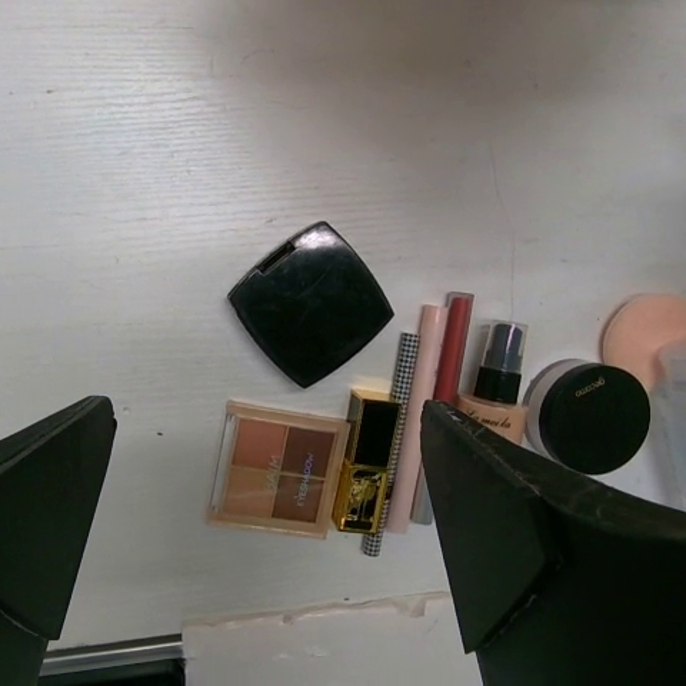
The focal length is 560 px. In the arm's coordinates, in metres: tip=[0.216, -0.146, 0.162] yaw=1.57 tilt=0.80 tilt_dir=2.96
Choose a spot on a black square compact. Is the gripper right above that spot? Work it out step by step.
Black square compact: at (312, 303)
Spot straight below the gripper: (224, 350)
Offset right in the picture ≈ 0.043 m
Offset up in the picture ≈ 0.025 m
Picture right, in the arm's axes = (cos(yaw), sin(yaw)) = (cos(1.57), sin(1.57)) = (0.001, 1.000)
Picture up, in the arm's axes = (-sin(yaw), cos(yaw)) = (-1.000, 0.001)
Move = offset right × picture right + offset up × picture up = 0.043 × (0.001, 1.000) + 0.025 × (-1.000, 0.001) = (-0.025, 0.043) m
Goal = tip + move = (0.216, -0.146) + (-0.025, 0.043) = (0.191, -0.103) m
Distance to move = √((-0.025)² + 0.043²) = 0.050 m
Lined up (within 0.02 m)? 0.050 ≥ 0.02, so no
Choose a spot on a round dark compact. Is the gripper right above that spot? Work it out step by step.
Round dark compact: at (588, 422)
Spot straight below the gripper: (224, 350)
Offset right in the picture ≈ 0.195 m
Offset up in the picture ≈ -0.040 m
Picture right, in the arm's axes = (cos(yaw), sin(yaw)) = (cos(1.57), sin(1.57)) = (0.001, 1.000)
Picture up, in the arm's axes = (-sin(yaw), cos(yaw)) = (-1.000, 0.001)
Move = offset right × picture right + offset up × picture up = 0.195 × (0.001, 1.000) + (-0.040) × (-1.000, 0.001) = (0.040, 0.195) m
Goal = tip + move = (0.216, -0.146) + (0.040, 0.195) = (0.256, 0.049) m
Distance to move = √(0.040² + 0.195²) = 0.199 m
Lined up (within 0.02 m)? 0.199 ≥ 0.02, so no
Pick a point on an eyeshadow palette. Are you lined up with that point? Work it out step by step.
Eyeshadow palette: at (280, 463)
Spot straight below the gripper: (224, 350)
Offset right in the picture ≈ 0.030 m
Offset up in the picture ≈ -0.062 m
Picture right, in the arm's axes = (cos(yaw), sin(yaw)) = (cos(1.57), sin(1.57)) = (0.001, 1.000)
Picture up, in the arm's axes = (-sin(yaw), cos(yaw)) = (-1.000, 0.001)
Move = offset right × picture right + offset up × picture up = 0.030 × (0.001, 1.000) + (-0.062) × (-1.000, 0.001) = (0.062, 0.030) m
Goal = tip + move = (0.216, -0.146) + (0.062, 0.030) = (0.278, -0.116) m
Distance to move = √(0.062² + 0.030²) = 0.069 m
Lined up (within 0.02 m)? 0.069 ≥ 0.02, so no
